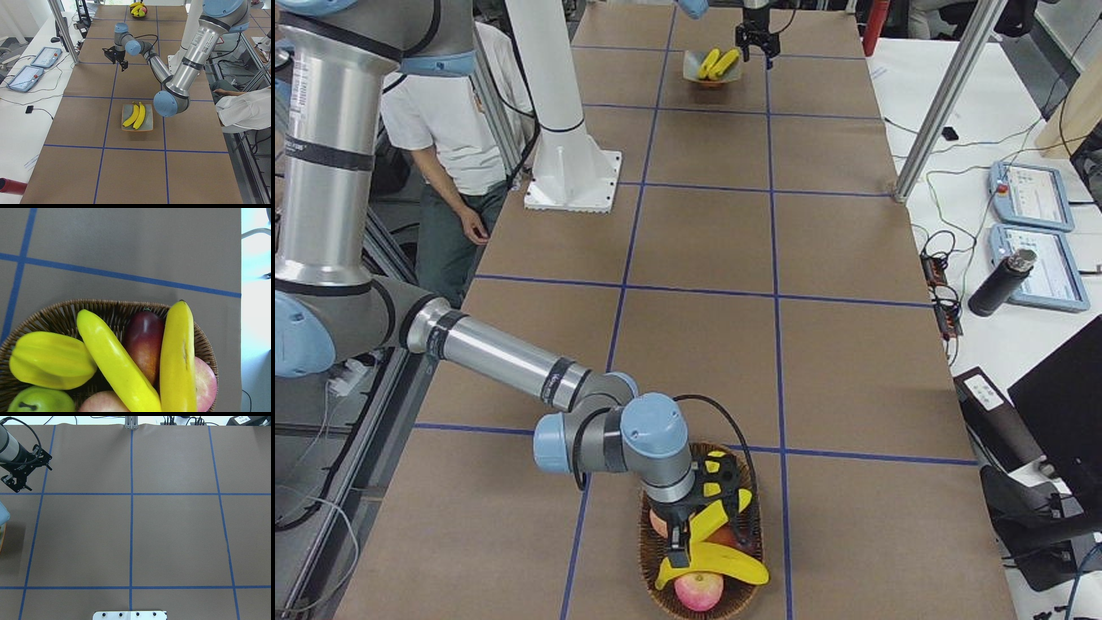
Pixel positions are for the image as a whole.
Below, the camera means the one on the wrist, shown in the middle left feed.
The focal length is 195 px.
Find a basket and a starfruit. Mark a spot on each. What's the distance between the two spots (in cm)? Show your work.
Basket: pixel (55, 314), depth ~ 24.9 cm
Starfruit: pixel (51, 359), depth ~ 20.5 cm
Offset across the image ~ 4.7 cm
Depth offset = 24.9 - 20.5 = 4.4 cm
Distance = sqrt(offset across the image**2 + depth offset**2) = sqrt(4.7**2 + 4.4**2) = 6.4 cm
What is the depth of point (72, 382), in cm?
21.5
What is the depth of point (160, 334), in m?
0.227
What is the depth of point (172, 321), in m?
0.215
